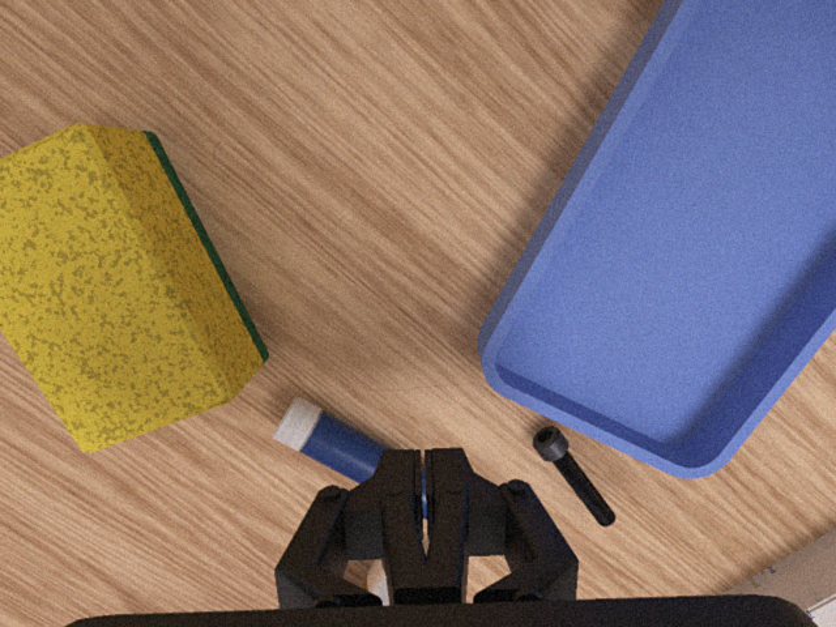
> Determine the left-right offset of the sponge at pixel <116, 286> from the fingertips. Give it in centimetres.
left 9.0
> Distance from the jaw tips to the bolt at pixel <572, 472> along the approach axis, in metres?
0.041
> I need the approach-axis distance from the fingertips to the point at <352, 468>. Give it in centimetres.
3.6
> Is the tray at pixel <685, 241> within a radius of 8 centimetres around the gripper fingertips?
No
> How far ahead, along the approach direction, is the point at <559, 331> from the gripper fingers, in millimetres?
47
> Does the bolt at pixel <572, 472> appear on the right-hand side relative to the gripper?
Yes
